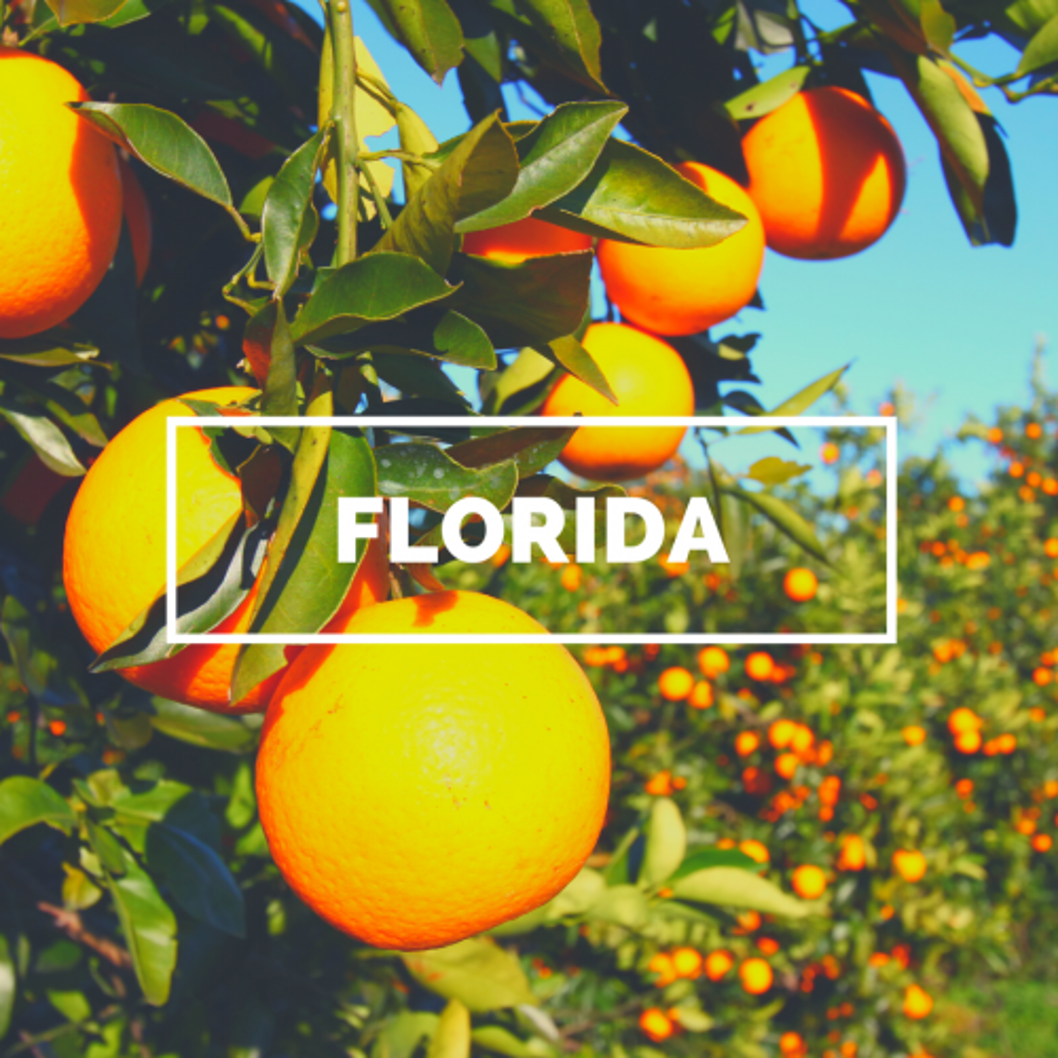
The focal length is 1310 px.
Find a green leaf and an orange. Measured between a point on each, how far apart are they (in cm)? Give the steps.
Green leaf: at (307, 561), depth ≈ 32.3 cm
Orange: at (430, 773), depth ≈ 33.3 cm
Offset across the image ≈ 6.2 cm
Depth offset = 33.3 - 32.3 = 1.0 cm
Distance = sqrt(offset across the image^2 + depth offset^2) = sqrt(6.2^2 + 1.0^2) = 6.3 cm
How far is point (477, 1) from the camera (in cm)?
43.7
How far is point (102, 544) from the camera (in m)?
0.355
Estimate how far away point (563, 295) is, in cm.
33.2
